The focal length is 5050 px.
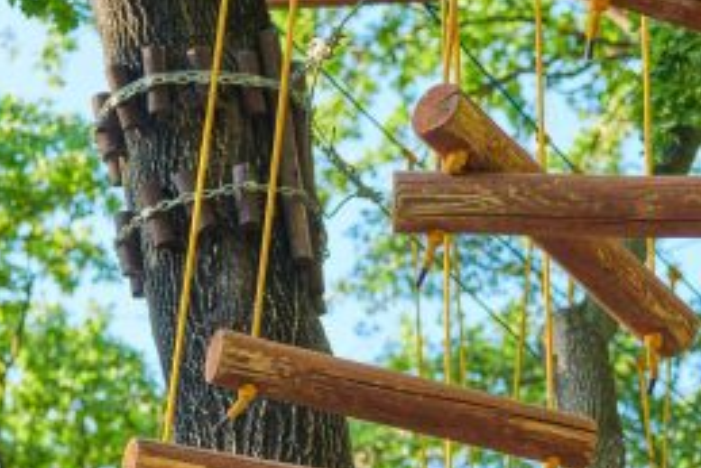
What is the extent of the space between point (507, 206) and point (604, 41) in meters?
10.9

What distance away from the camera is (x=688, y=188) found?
6.10 m

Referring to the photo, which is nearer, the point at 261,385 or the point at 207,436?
the point at 261,385

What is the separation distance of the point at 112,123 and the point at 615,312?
237 cm

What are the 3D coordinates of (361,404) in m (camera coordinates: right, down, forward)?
(0.01, 0.22, 6.63)

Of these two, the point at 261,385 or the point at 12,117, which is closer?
the point at 261,385

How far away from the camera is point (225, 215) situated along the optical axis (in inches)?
345

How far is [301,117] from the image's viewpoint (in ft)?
30.7

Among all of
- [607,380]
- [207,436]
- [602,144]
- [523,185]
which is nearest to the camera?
[523,185]

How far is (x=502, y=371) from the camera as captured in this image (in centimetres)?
1944

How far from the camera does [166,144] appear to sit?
29.4 ft

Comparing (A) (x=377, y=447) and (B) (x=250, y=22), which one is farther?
(A) (x=377, y=447)

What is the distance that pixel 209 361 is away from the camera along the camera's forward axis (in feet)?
21.5

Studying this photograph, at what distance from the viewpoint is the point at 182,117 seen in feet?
29.4

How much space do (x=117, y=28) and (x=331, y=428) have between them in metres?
1.03

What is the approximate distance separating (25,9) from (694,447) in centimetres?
766

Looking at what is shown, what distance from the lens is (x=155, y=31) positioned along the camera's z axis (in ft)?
29.9

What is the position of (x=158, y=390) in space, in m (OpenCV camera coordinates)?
(-0.79, 0.65, 20.89)

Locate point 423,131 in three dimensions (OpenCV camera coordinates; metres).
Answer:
(0.09, -0.12, 5.99)

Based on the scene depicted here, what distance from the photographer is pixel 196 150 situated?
8.93 meters

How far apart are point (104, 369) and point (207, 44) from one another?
11.9 meters

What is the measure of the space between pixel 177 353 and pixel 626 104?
6428mm

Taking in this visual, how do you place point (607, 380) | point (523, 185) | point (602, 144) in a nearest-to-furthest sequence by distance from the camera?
point (523, 185)
point (607, 380)
point (602, 144)
